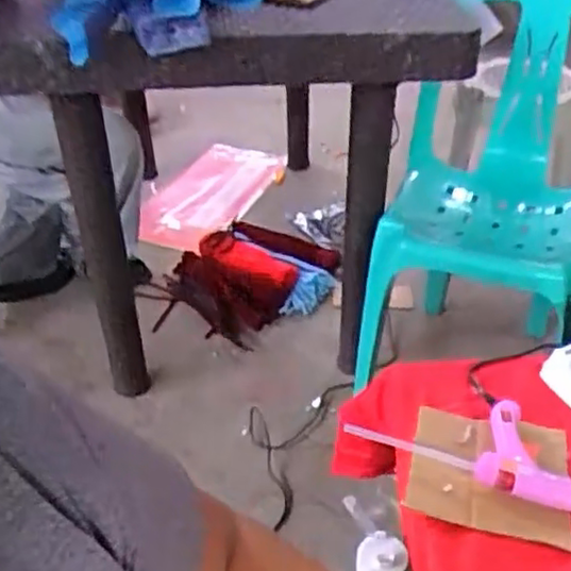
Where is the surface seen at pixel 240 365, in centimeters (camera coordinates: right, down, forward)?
(-9.8, 17.8, 162.2)

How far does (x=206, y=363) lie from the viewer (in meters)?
1.662

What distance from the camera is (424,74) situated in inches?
43.24

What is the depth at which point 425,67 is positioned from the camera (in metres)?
1.087

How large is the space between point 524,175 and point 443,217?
20.5cm

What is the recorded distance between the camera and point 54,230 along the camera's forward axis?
1.849 meters

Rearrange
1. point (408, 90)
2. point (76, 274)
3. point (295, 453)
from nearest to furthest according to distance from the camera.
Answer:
1. point (295, 453)
2. point (76, 274)
3. point (408, 90)

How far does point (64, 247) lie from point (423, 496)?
4.647 feet

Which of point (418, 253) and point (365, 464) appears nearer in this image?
point (365, 464)

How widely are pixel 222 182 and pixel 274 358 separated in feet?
3.053

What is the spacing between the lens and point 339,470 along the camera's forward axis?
0.906 metres

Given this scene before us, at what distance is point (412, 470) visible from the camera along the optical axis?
677 millimetres

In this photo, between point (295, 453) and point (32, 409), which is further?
point (295, 453)

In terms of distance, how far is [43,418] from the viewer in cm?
26.6

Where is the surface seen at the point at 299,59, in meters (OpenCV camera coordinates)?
(0.021, -0.313, 1.042)

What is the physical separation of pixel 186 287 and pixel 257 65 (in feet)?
2.964

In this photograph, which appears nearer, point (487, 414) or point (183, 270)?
point (487, 414)

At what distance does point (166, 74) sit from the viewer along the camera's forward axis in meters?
1.046

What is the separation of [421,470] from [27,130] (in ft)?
3.519

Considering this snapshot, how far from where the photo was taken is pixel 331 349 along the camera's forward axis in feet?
5.289

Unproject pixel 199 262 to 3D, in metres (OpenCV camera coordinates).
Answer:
(-0.218, -0.058, 1.890)

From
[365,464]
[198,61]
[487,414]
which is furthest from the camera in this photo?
[198,61]

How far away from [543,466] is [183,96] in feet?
7.413
